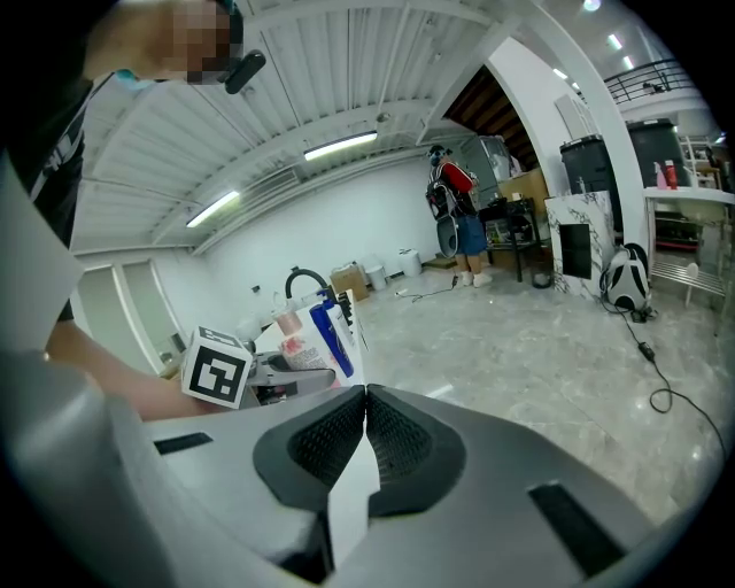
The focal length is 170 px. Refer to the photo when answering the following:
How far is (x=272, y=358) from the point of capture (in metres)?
0.238

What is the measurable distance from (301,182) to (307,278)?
209.7 cm

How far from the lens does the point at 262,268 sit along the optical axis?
3618 millimetres

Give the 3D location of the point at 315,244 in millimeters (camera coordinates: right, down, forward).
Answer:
(-1169, -1160, 3649)

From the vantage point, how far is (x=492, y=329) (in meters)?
1.152

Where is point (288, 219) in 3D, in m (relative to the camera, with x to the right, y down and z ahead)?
(-1.746, -1.688, 3.442)

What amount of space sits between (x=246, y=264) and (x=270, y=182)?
77.47 inches

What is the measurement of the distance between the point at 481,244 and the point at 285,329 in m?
2.052

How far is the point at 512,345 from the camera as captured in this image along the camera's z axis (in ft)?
3.019

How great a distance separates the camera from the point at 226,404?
0.461 ft

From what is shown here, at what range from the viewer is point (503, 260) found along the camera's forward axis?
212.0 centimetres

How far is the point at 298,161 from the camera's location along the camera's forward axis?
8.191ft

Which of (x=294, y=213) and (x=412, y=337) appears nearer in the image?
(x=412, y=337)

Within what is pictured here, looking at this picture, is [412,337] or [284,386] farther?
[412,337]

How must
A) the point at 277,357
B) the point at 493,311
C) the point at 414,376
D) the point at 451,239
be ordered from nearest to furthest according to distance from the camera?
the point at 277,357, the point at 414,376, the point at 493,311, the point at 451,239

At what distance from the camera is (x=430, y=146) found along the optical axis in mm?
3012

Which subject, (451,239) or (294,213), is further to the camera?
(294,213)

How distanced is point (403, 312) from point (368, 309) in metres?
0.735

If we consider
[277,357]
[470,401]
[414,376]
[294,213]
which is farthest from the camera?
[294,213]

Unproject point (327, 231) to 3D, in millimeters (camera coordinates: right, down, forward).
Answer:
(-886, -1431, 3619)

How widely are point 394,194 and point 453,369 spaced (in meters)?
3.819

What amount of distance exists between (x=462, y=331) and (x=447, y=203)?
129.3 centimetres

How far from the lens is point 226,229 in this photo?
2.981 meters
